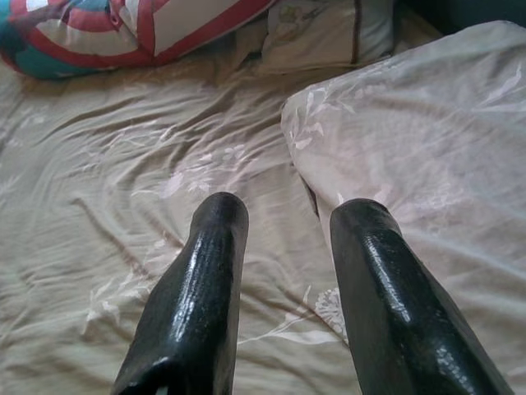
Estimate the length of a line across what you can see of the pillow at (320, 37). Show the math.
Actual size ≈ 26.8 cm
Edge pixels: (267, 37), (392, 37)
Size in pixels = 392 - 267 = 125 px
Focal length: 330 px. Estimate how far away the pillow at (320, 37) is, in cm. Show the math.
Distance = focal length * actual size / size in pixels = 330 * 26.8 / 125 = 70.8 cm
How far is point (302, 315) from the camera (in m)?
0.415
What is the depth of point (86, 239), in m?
0.569
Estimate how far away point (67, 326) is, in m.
0.469
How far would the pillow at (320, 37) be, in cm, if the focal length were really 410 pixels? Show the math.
Distance = focal length * actual size / size in pixels = 410 * 26.8 / 125 = 87.9 cm
